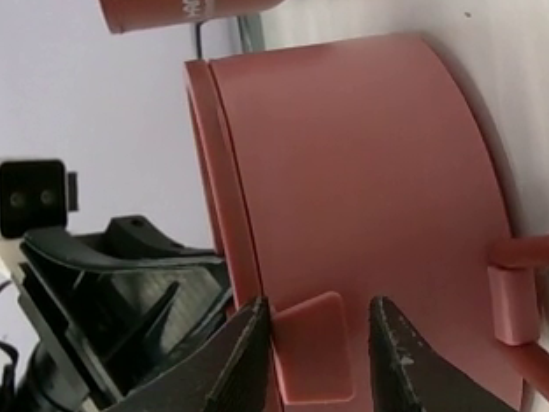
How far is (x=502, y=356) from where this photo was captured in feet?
0.54

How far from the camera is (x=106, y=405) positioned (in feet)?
1.03

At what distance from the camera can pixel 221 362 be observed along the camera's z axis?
0.10 meters

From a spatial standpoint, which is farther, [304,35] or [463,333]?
[304,35]

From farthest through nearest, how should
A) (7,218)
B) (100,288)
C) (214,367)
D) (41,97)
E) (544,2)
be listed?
(41,97)
(7,218)
(100,288)
(544,2)
(214,367)

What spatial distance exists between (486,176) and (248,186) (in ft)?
0.19

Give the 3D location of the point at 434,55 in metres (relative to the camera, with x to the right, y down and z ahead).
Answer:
(0.044, -0.041, 0.185)

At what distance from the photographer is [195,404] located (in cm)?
8.9

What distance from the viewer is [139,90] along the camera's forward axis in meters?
0.83

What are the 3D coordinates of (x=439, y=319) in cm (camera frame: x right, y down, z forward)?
(3.9, 2.7, 16.0)

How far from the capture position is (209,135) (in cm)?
17.1

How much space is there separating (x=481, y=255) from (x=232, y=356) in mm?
78

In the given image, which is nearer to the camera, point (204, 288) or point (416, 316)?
point (416, 316)

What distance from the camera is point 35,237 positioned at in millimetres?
341

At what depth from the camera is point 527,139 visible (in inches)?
6.08

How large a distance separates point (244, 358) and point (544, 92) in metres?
0.09

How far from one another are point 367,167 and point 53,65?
72.0cm

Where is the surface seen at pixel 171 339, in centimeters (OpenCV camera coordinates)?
(-4.4, 5.8, 30.2)

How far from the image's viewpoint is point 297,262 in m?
0.16

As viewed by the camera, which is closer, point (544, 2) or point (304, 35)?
point (544, 2)

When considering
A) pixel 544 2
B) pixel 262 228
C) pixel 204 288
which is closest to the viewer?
pixel 544 2

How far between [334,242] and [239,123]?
0.125 ft

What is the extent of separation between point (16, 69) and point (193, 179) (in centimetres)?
23.4
